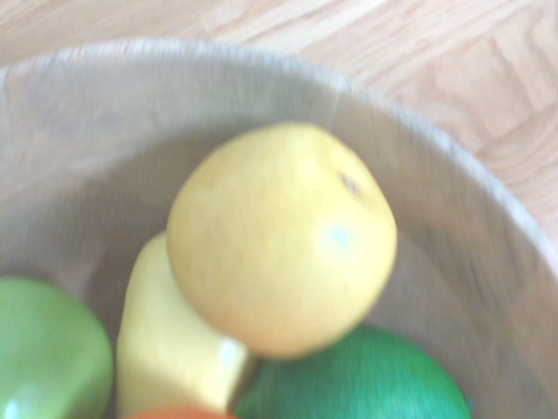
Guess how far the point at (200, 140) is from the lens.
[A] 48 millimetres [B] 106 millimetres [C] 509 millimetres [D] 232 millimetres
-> D
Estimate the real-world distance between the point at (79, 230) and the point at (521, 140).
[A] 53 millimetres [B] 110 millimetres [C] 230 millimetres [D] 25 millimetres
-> C
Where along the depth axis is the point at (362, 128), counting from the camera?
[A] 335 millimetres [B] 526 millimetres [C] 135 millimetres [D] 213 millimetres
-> D
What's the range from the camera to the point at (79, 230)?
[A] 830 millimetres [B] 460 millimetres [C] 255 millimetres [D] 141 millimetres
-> C
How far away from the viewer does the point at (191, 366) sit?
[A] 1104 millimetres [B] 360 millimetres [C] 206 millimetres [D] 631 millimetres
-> C
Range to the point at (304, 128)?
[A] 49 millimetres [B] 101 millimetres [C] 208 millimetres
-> C
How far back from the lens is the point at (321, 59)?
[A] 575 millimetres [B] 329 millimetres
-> B
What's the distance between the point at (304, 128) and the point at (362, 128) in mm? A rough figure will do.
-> 22 millimetres.
